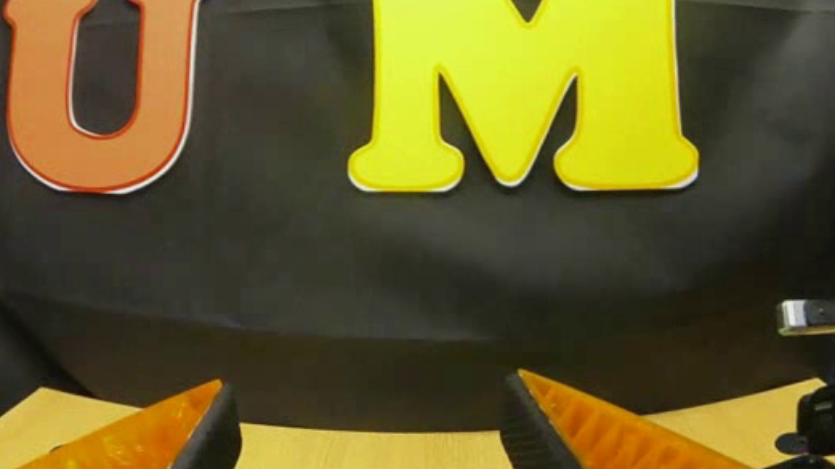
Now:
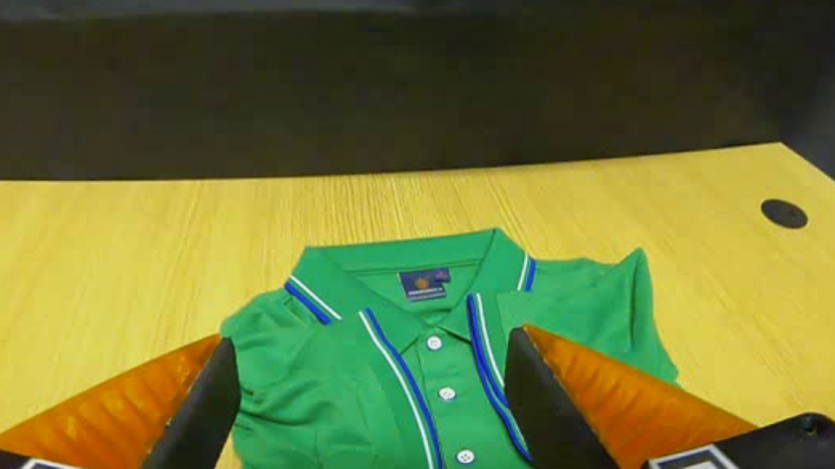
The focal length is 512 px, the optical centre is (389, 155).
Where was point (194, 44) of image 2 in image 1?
[341, 350]
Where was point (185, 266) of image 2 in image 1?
out of view
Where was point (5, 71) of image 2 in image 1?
[189, 341]
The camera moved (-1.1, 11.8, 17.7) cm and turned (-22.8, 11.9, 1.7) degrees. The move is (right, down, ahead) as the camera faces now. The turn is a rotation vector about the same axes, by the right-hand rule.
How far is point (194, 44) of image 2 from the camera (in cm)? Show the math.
In image 1: (341, 350)
Lens distortion: too large to triangulate
Depth: about 34.6 cm
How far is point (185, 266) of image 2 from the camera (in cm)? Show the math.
In image 1: out of view, so can't triangulate
Depth: about 34.9 cm
